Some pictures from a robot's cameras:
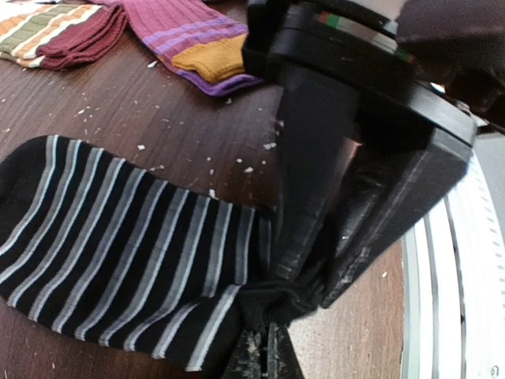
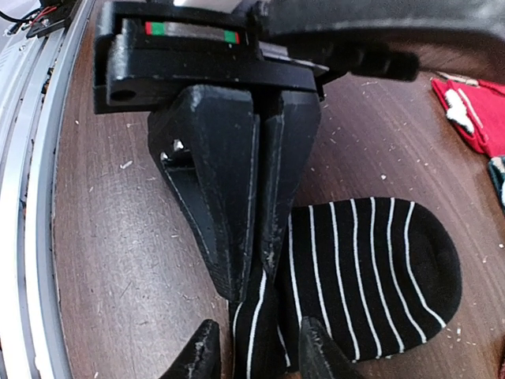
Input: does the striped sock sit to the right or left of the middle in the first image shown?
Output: left
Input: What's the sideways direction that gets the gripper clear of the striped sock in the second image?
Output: left
